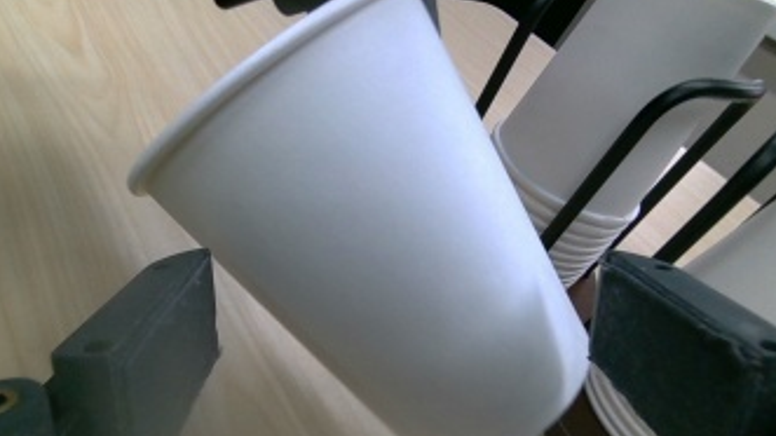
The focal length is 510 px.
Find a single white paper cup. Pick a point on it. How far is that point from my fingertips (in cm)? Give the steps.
Where the fingertips would meet: at (400, 275), depth: about 11.2 cm
Single white paper cup: at (369, 221), depth: about 9.0 cm
Forward = object depth - fingertip depth = 9.0 - 11.2 = -2.2 cm
Right of the fingertips: about -0.7 cm
Down from the fingertips: about -1.1 cm
Total distance = sqrt(forward^2 + right^2 + down^2) = sqrt((-2.2)^2 + (-0.7)^2 + (-1.1)^2) = 2.6 cm
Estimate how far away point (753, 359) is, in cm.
6.4
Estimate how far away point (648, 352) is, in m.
0.083
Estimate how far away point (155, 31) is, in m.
0.322
